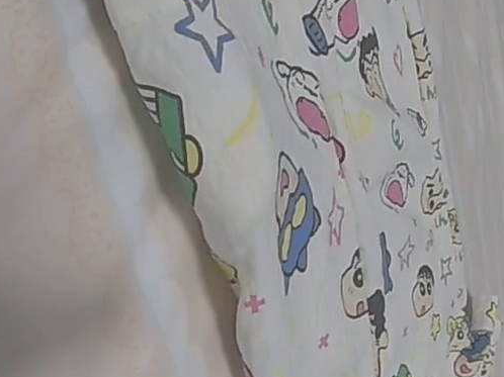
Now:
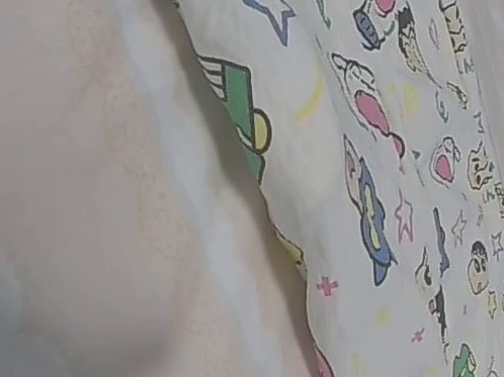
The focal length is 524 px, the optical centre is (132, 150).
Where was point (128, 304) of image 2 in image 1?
[52, 316]
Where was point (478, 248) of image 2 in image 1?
[425, 272]
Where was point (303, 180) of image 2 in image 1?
[233, 203]
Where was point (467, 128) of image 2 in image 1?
[423, 155]
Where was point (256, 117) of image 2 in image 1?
[188, 143]
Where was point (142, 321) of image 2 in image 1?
[65, 333]
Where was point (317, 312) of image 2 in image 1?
[245, 329]
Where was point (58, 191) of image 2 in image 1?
out of view
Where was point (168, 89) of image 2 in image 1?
[109, 111]
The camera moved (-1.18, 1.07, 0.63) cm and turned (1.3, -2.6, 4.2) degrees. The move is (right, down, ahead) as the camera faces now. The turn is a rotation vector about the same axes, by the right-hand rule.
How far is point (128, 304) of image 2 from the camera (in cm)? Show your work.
In image 1: (52, 316)
Lens distortion: too large to triangulate
Estimated depth ≈ 14.6 cm
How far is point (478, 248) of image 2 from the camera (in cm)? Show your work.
In image 1: (425, 272)
Lens distortion: too large to triangulate
Estimated depth ≈ 35.5 cm
